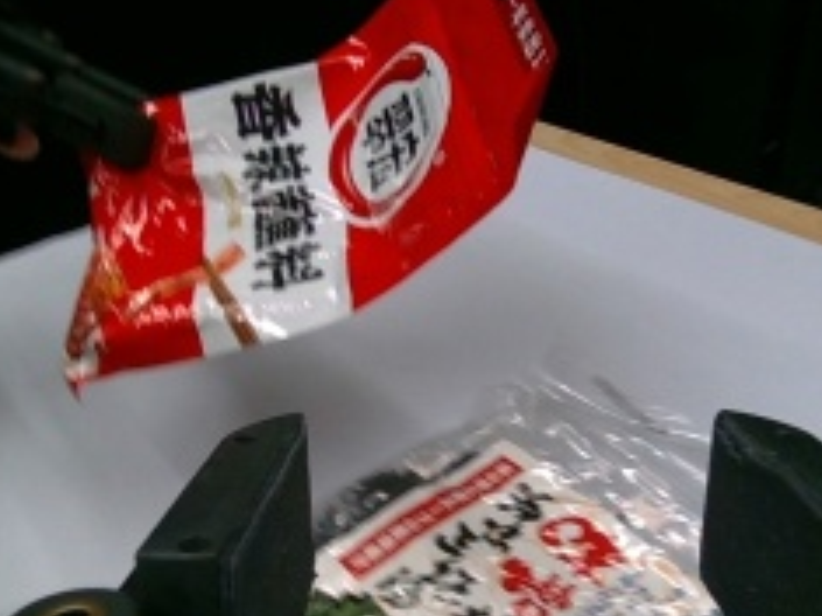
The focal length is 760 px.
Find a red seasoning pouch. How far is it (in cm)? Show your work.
Pixel: (334, 162)
Edge pixels: (85, 280), (546, 77)
Size in the image = √((546 − 85)² + (280 − 77)²) = 504 px
Real size ≈ 18.5 cm
Distance = focal length × real size / size in the image = 760 × 18.5 / 504 = 27.9 cm
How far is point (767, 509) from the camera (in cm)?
8.3
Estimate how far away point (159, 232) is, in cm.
29.9
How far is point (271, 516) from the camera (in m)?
0.08
